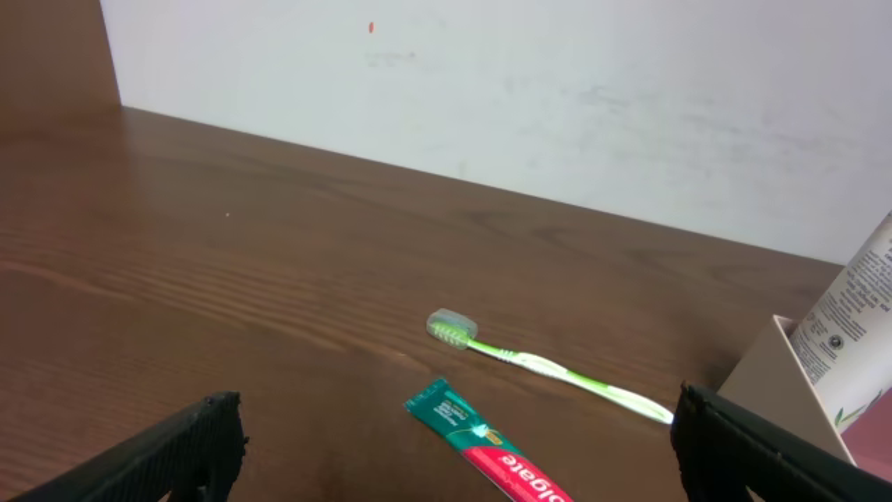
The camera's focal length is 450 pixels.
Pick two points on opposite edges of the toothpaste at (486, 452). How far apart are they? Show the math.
Actual size ≈ 2.2 cm
Opposite edges: (475, 465), (502, 436)
Apparent size = sqrt((502 - 475)^2 + (465 - 436)^2) = 40 px
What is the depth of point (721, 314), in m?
0.453
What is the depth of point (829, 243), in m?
0.594
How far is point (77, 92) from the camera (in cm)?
58.8
